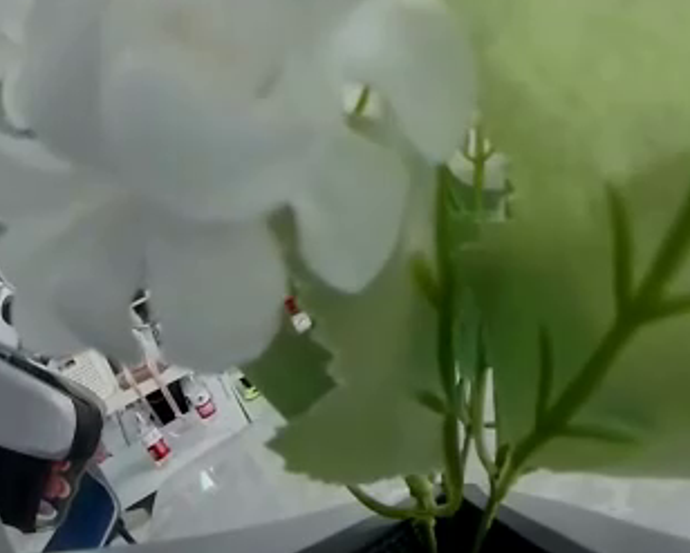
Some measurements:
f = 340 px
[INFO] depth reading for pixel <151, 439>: 1339 millimetres.
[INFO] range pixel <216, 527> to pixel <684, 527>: 466 millimetres.
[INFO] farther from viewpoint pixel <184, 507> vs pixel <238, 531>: Pixel <184, 507>.
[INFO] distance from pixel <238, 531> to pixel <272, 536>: 54 millimetres.
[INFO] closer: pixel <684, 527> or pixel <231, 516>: Pixel <684, 527>.
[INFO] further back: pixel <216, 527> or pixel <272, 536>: Pixel <216, 527>.
